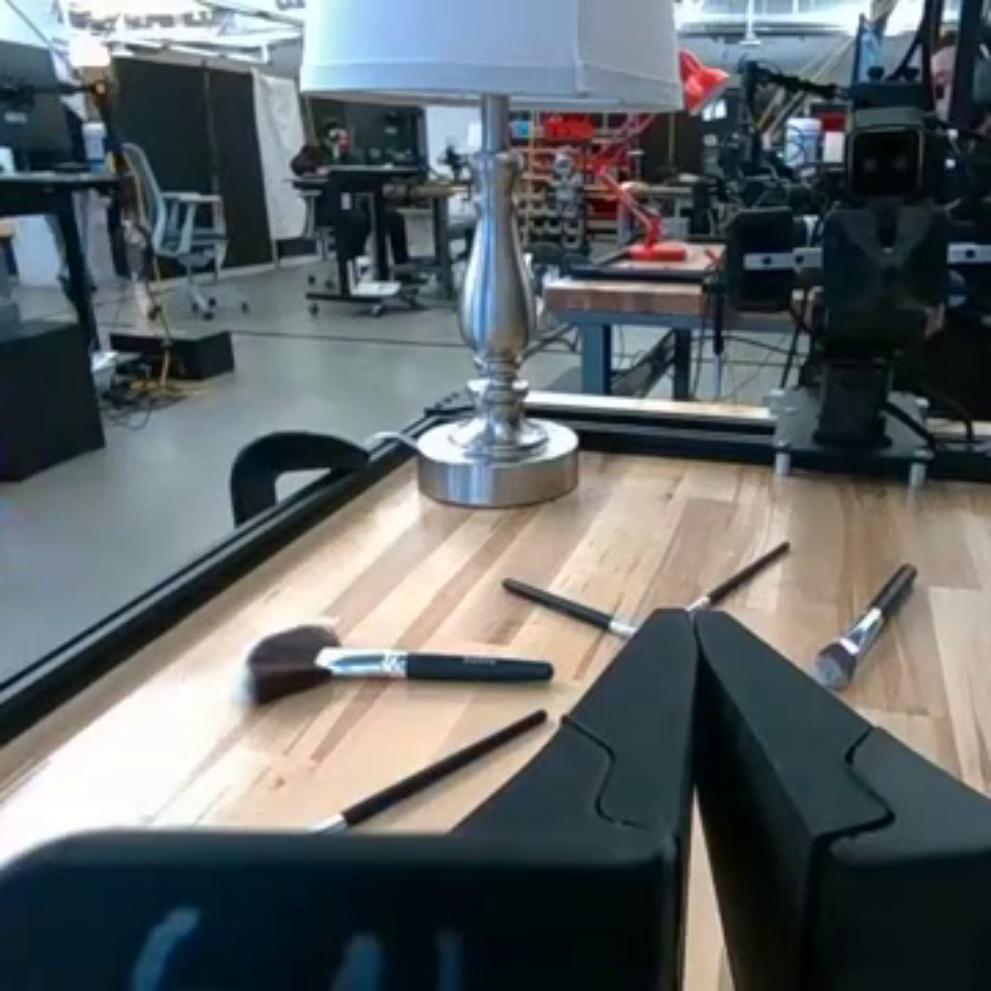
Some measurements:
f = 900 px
If the left side of the image is trimmed away right up to the gripper, is the dark-handled brush @ <557, 604> removed? Return JSON.
=> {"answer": "yes"}
To crop the dark-handled brush @ <557, 604> out of this picture while leaving the makeup brush @ <301, 659> in, which edge, left or right, should the crop come from? Return JSON.
=> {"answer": "right"}
To get the thin dark handle @ <447, 766> farther from the gripper, should someone slide it left or right in the camera image? Return JSON.
=> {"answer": "left"}
